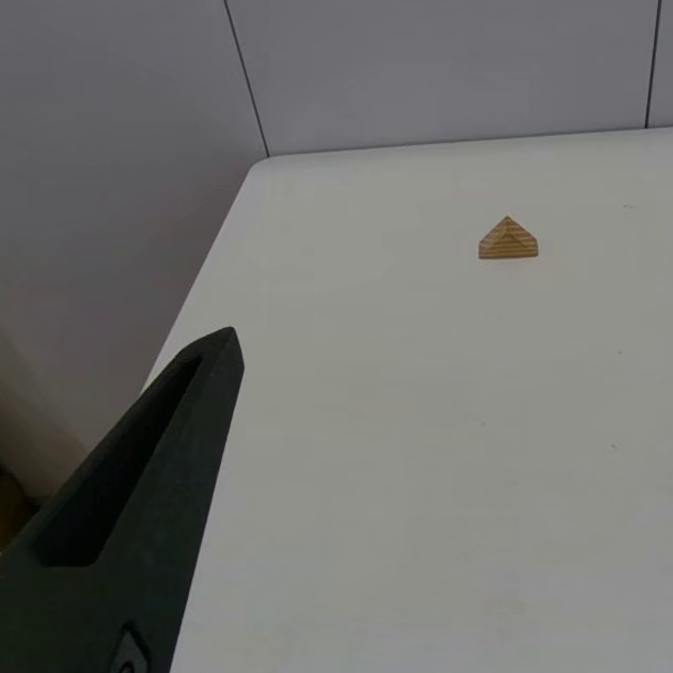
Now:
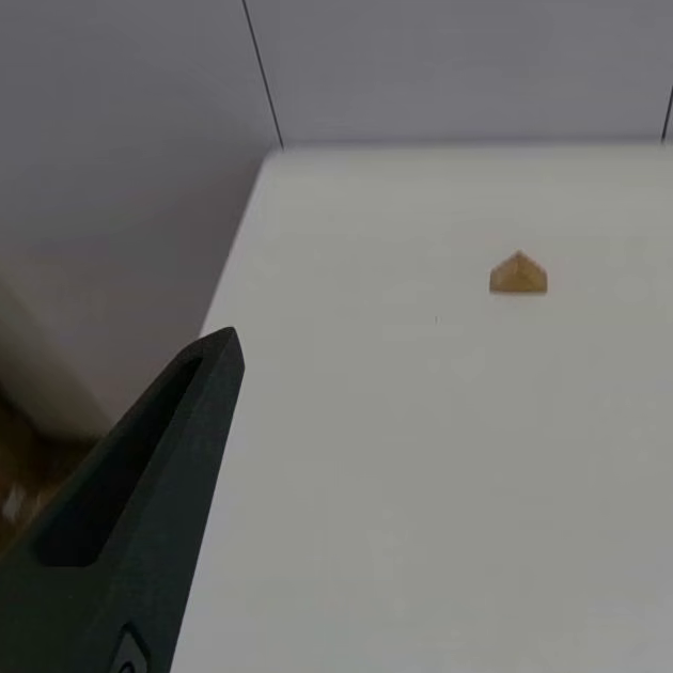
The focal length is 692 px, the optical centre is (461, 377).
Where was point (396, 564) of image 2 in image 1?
[385, 508]
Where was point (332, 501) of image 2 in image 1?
[314, 452]
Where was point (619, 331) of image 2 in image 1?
[615, 284]
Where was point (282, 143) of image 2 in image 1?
[268, 152]
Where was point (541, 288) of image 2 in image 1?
[531, 253]
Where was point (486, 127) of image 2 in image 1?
[469, 123]
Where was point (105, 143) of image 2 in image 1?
[93, 162]
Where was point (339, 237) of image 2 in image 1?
[323, 223]
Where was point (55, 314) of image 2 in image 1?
[43, 354]
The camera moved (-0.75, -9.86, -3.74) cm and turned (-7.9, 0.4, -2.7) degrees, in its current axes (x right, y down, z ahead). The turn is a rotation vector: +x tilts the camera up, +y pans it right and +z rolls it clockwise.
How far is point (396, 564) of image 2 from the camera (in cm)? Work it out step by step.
In image 1: (385, 508)
Lens distortion: small
Corrected for the turn = (385, 508) rotated by (7.9, -0.4, 2.7) degrees = (378, 407)
Parallax in y = 407 - 564 = -157 px
Pixels from centre = 407 - 377 = 30 px
Depth = (focal length · move down - pixels from centre · move ahead) / parallax = (692 · (-9.86) - 30 · (-3.74)) / (-157) = (-6823.12 - (-112.2)) / (-157) = -6710.92 / (-157) = 42.7 cm
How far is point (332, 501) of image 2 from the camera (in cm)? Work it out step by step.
In image 1: (314, 452)
Lens distortion: small
Corrected for the turn = (314, 452) rotated by (7.9, -0.4, 2.7) degrees = (309, 349)
Parallax in y = 349 - 501 = -152 px
Pixels from centre = 349 - 377 = -28 px
Depth = (focal length · move down - pixels from centre · move ahead) / parallax = (692 · (-9.86) - (-28) · (-3.74)) / (-152) = (-6823.12 - 104.72) / (-152) = -6927.84 / (-152) = 45.6 cm
